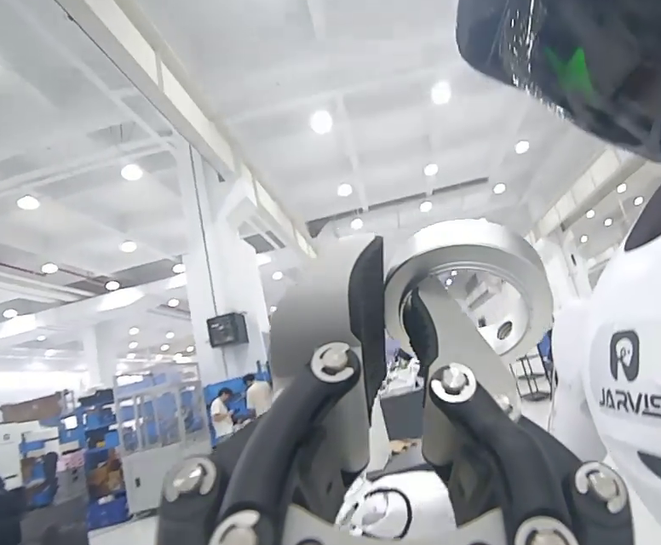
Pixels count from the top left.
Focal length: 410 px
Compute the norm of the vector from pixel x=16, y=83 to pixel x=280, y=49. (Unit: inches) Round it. About 106 inches, straight-line.
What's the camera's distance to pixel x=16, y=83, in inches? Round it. It's roughly 174 inches from the lens.
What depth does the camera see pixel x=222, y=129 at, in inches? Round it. 221 inches, roughly.
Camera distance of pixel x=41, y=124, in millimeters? About 4908 millimeters from the camera.
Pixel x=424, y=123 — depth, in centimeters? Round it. It's about 601 centimeters away.
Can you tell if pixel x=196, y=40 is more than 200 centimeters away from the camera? yep
